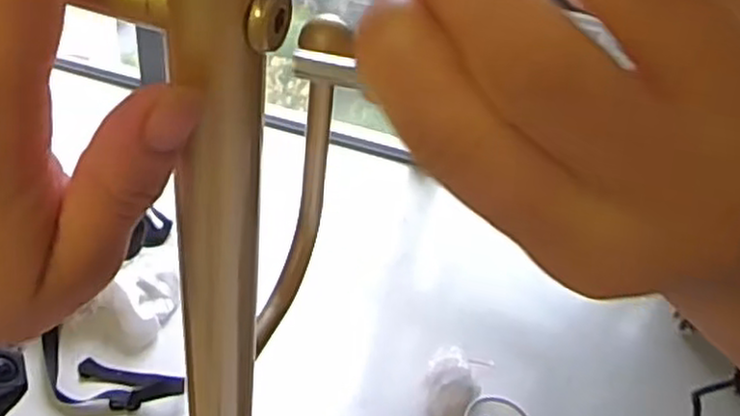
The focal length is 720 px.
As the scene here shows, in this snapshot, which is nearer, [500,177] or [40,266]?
[500,177]

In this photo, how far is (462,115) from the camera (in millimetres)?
122

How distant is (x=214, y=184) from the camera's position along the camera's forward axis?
0.536 ft

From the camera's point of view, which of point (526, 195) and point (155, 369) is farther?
point (155, 369)

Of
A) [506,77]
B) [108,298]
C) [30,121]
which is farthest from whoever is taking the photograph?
[108,298]

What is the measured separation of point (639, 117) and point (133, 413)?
107.4 centimetres

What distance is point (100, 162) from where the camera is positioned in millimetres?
143

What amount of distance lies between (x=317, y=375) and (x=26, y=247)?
1044 millimetres

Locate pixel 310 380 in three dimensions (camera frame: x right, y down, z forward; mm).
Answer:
(-99, 276, 1155)

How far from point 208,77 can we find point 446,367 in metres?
1.018

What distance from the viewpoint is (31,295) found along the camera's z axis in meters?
0.151

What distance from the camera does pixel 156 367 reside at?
3.707 feet

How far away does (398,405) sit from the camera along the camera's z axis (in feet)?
3.786

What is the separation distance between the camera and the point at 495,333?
4.289 feet

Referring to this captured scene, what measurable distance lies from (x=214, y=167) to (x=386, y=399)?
1.051m

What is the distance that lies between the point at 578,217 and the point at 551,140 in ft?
0.050

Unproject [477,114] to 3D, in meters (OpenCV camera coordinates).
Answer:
(0.017, -0.016, 0.122)

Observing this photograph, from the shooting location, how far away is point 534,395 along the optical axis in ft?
4.173

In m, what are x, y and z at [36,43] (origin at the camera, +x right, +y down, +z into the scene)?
(-0.065, -0.032, 0.133)

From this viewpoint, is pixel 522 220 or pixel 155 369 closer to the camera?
pixel 522 220

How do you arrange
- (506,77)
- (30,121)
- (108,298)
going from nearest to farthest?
(506,77), (30,121), (108,298)

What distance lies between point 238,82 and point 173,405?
1.021 m

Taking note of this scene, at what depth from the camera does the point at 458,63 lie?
12.0cm
